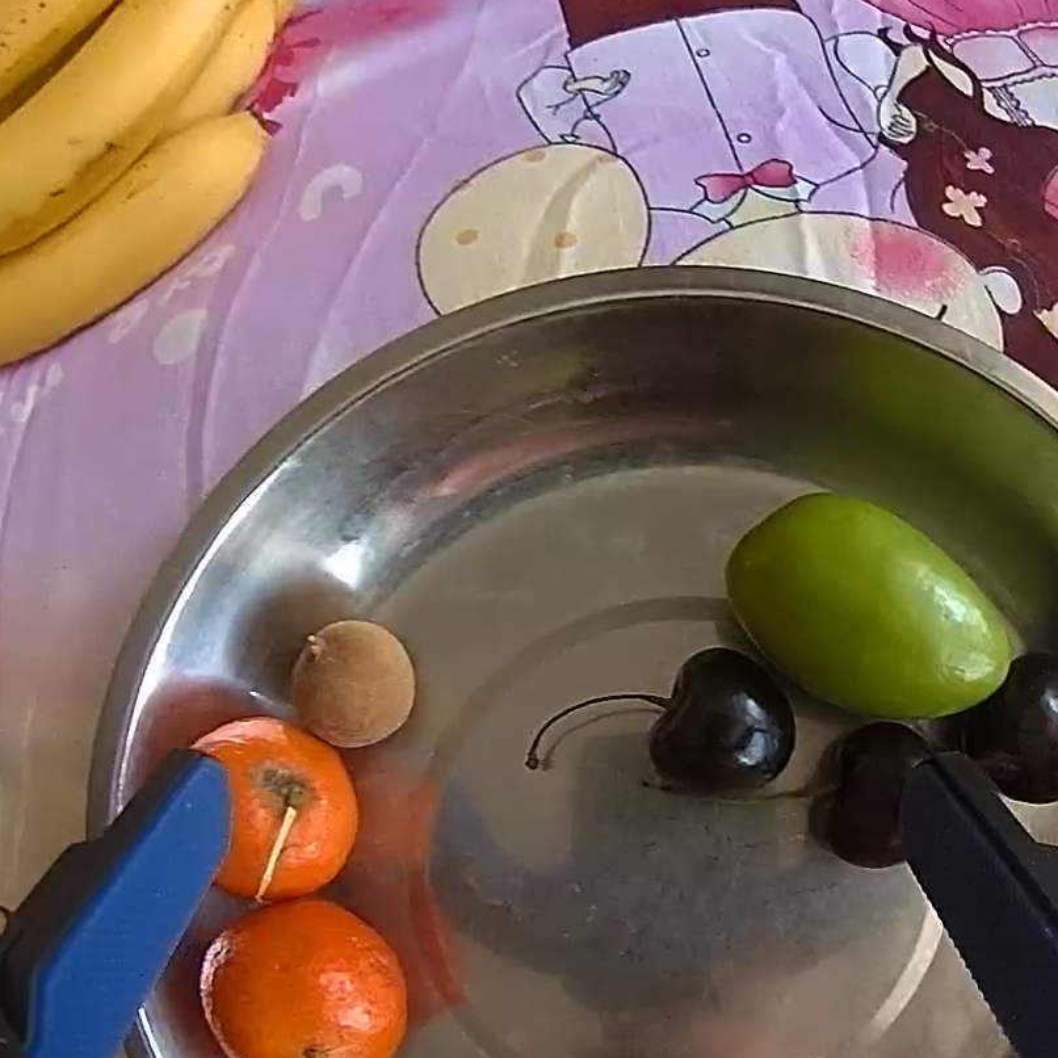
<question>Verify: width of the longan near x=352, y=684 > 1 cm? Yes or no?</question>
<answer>Yes.</answer>
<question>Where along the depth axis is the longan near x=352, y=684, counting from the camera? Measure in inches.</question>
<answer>The camera is separated from the longan near x=352, y=684 by 5.8 in.</answer>
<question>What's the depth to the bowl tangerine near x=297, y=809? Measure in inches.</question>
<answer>The distance from the camera to the bowl tangerine near x=297, y=809 is 5.3 in.</answer>
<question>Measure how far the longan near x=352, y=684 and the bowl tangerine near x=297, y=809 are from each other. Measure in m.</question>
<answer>The Euclidean distance from the longan near x=352, y=684 to the bowl tangerine near x=297, y=809 measures 0.026 m.</answer>
